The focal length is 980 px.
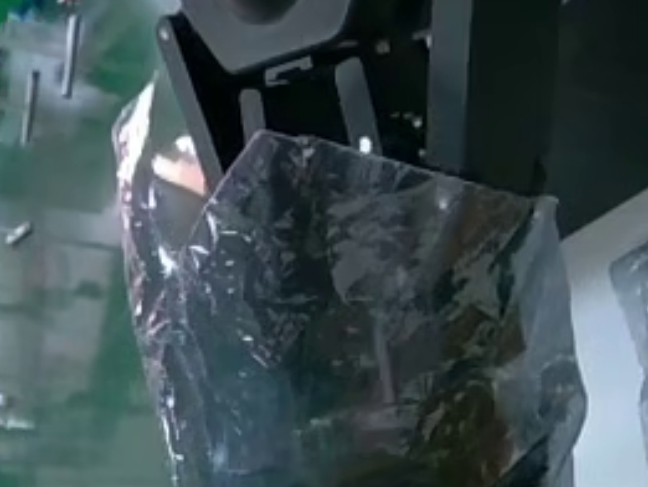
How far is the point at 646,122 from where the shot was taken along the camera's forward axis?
0.483 m

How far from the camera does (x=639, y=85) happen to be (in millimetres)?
459

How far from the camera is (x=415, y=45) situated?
0.208 meters

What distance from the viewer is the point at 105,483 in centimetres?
354.3

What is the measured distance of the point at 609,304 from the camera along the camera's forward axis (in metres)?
0.540

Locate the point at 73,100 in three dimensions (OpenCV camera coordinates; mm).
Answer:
(-1246, -710, 4725)

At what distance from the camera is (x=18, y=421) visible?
15.537ft

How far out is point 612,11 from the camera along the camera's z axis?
417 millimetres

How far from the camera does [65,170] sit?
15.405ft

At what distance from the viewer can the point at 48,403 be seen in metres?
4.351
